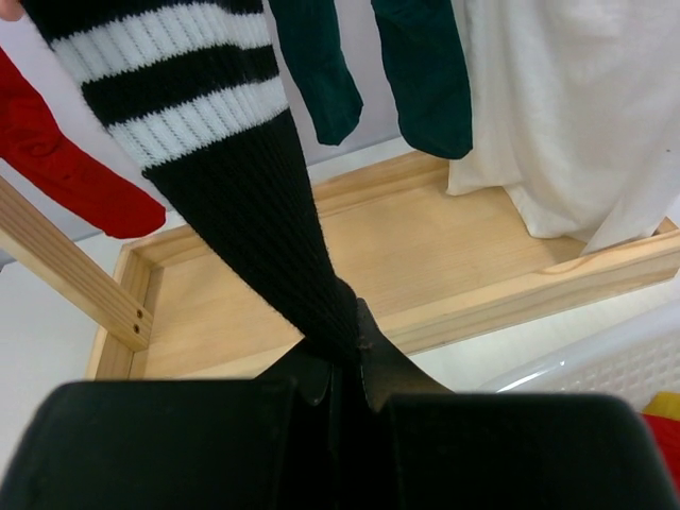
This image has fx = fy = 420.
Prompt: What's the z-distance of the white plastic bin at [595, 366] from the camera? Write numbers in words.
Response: Twenty-five centimetres.

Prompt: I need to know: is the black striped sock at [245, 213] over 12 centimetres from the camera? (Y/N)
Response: N.

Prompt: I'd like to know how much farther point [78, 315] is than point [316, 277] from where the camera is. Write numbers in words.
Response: Forty-six centimetres.

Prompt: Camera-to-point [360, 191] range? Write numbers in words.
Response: Fifty-three centimetres.

